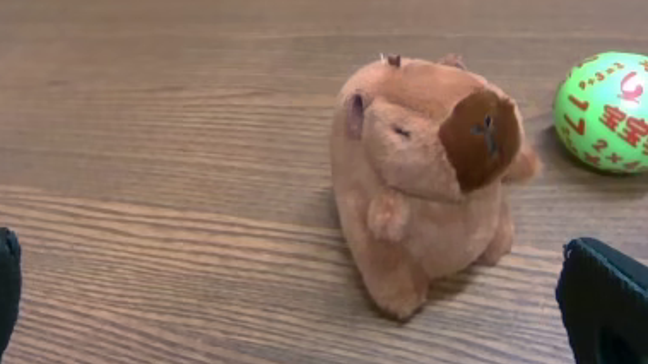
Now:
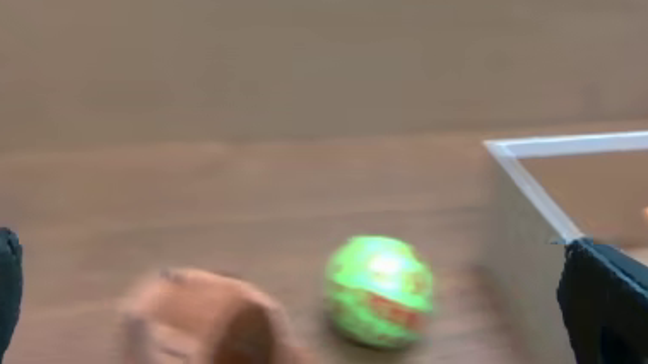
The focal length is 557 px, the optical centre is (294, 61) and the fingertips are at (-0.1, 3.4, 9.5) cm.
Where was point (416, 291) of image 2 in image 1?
out of view
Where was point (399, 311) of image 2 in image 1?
[646, 134]
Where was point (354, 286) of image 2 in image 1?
[597, 102]
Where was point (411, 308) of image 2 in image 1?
out of view
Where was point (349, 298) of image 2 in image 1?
[589, 114]
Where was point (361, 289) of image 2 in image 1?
[605, 106]
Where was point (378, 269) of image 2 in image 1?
[628, 86]
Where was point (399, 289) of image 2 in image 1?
out of view
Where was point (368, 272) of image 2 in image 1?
[615, 88]
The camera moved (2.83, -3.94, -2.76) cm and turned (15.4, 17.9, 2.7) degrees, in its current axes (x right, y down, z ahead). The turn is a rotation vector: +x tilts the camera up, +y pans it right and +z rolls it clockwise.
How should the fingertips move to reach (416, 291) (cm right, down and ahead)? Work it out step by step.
Match in image 1: out of view, so can't triangulate
Depth ≈ 33.2 cm
Right of the camera = (x - centre x) * depth / focal length = (416 - 294) * 33.2 / 557 = 7.3 cm
Down from the camera = (y - centre y) * depth / focal length = (291 - 61) * 33.2 / 557 = 13.7 cm
Offset = (right, down, depth) - fingertips = (7.3, 13.7, 33.2) - (-0.1, 3.4, 9.5) = (7.4, 10.3, 23.7) cm
If I closed now, would that point be between the fingertips? no
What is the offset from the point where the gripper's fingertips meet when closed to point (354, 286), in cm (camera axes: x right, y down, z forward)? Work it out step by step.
Match in image 1: (597, 102)
Lens distortion: small
Without the rotation = (597, 102) rotated by (-15.4, -17.9, -2.7) degrees = (412, 237)
Shift in x = 412 - 354 = 58 px
Pixels from centre = 412 - 294 = 118 px
Depth = (focal length * move right - pixels from centre * move ahead) / shift = (557 * 2.83 - 118 * (-2.76)) / 58 = (1576.31 - (-325.68)) / 58 = 1901.99 / 58 = 32.8 cm
Right of the camera = (x - centre x) * depth / focal length = (354 - 294) * 32.8 / 557 = 3.5 cm
Down from the camera = (y - centre y) * depth / focal length = (286 - 61) * 32.8 / 557 = 13.2 cm
Offset = (right, down, depth) - fingertips = (3.5, 13.2, 32.8) - (-0.1, 3.4, 9.5) = (3.6, 9.8, 23.3) cm
If I closed now, would that point be between the fingertips? no
